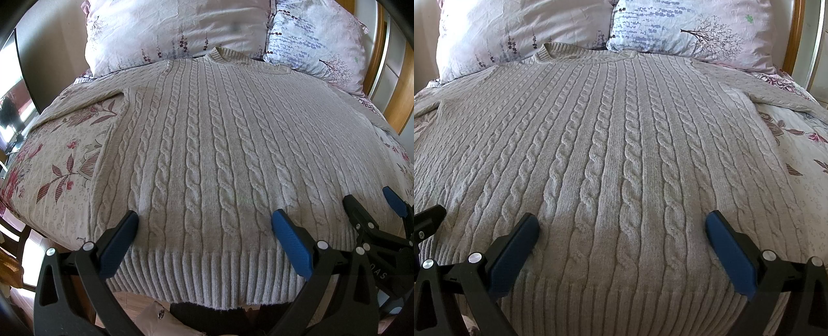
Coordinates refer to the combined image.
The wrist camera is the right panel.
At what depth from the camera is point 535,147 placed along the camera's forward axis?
0.509 feet

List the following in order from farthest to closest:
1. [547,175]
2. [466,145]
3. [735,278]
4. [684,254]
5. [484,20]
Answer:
[484,20] > [466,145] > [547,175] > [684,254] > [735,278]

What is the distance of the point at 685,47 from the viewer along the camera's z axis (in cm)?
34.4

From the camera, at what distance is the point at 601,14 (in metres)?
0.35

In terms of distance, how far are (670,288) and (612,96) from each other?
0.20 meters

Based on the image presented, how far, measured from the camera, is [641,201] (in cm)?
11.7

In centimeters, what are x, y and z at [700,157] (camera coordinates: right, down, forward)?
(6.1, -0.8, 14.5)

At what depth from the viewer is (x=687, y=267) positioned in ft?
0.29

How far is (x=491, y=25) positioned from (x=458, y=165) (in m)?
0.37

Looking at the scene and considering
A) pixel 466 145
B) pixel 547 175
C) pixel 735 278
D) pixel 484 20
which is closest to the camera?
pixel 735 278

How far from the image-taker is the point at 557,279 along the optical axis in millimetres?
87

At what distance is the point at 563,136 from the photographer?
164 mm

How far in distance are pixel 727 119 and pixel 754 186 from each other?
0.303 ft

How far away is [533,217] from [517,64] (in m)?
0.40

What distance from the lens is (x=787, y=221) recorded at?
0.10m

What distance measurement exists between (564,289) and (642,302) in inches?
1.49

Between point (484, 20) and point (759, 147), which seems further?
point (484, 20)

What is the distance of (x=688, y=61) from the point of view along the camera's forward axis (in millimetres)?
318

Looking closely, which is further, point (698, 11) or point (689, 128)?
point (698, 11)

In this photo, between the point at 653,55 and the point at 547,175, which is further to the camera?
the point at 653,55

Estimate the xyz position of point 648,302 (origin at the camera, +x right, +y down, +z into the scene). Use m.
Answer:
(0.013, 0.064, 0.078)

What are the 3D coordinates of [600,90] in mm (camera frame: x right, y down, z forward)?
(-26, -96, 233)

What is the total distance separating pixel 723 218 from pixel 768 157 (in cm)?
9.6
